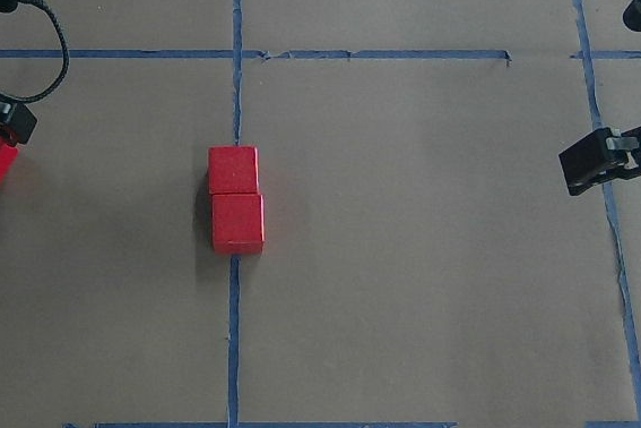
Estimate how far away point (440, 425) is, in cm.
75.8
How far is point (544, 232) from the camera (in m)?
0.825
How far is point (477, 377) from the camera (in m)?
0.772
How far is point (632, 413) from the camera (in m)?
0.764
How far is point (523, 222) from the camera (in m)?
0.828
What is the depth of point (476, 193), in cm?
84.3
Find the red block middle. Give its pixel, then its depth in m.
(232, 168), 0.794 m
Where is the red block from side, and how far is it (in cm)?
(237, 219), 77.9 cm
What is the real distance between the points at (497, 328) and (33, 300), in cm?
46.7
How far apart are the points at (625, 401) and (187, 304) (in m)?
0.437
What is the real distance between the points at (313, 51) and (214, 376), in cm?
37.3
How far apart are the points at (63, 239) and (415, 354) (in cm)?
37.6
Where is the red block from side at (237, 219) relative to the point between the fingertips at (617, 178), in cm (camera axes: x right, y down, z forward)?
-33.4, 4.3, 8.8
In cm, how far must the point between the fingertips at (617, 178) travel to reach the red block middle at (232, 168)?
35.5
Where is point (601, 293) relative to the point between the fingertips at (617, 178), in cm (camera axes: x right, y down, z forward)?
3.5, 12.1, 11.2
